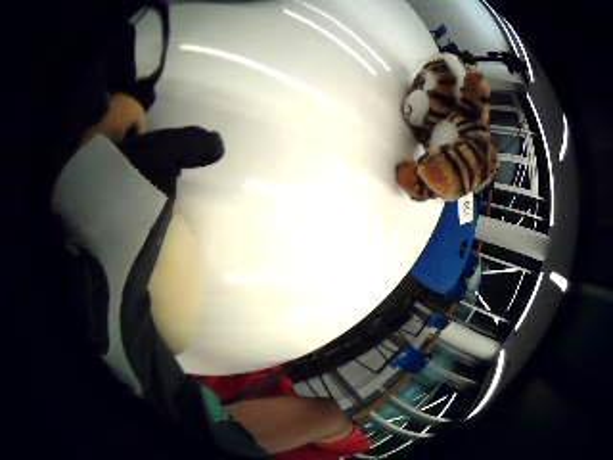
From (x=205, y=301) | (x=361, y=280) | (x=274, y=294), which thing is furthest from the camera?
(x=361, y=280)

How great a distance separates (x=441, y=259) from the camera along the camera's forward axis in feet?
1.334

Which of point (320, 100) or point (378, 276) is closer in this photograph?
point (320, 100)

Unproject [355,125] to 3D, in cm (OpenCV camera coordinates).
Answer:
(3.0, -6.6, 8.6)

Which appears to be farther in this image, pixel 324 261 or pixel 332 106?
pixel 324 261

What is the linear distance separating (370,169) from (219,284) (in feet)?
0.419

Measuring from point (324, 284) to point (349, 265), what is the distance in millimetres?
28

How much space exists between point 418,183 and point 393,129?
0.054 m

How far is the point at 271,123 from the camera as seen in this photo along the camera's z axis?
0.198 ft

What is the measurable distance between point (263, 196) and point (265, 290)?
5.7 cm

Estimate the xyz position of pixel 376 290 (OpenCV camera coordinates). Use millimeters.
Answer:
(82, 88, 163)

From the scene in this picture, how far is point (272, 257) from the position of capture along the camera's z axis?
80 millimetres

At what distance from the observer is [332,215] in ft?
0.317

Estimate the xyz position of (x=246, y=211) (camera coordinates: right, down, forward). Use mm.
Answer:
(-32, -5, 67)

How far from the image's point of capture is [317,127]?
7.4 cm

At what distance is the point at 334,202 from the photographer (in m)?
0.094

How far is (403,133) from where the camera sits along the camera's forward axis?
114 mm

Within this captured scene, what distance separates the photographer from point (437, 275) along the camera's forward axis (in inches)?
15.93

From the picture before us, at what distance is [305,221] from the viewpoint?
87 mm

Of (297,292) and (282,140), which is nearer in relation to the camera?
(282,140)

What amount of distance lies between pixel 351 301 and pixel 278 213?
12.7 cm

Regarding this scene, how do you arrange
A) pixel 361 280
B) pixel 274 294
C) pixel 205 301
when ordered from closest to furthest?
pixel 205 301 < pixel 274 294 < pixel 361 280
